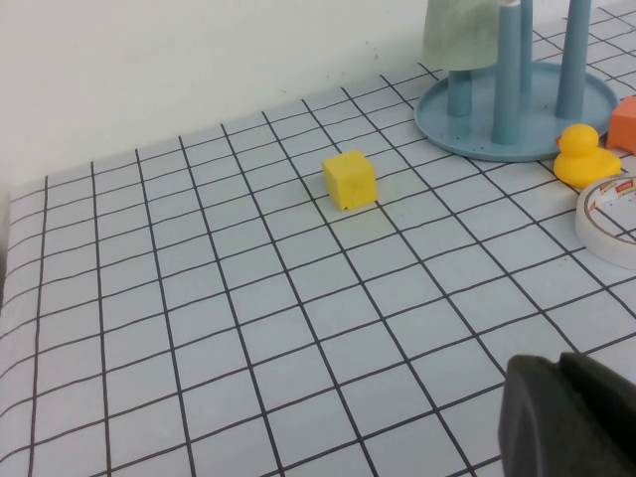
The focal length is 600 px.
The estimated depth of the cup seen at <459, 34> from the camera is 55.8 cm.
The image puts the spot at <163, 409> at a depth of 39.5 cm.
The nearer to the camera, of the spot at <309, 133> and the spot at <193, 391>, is the spot at <193, 391>.
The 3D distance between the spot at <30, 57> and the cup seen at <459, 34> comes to 41.6 cm.
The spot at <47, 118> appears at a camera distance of 64.0 cm.
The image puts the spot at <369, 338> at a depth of 41.8 cm.
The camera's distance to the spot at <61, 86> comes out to 62.7 cm.
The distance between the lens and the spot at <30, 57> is 60.0 cm.
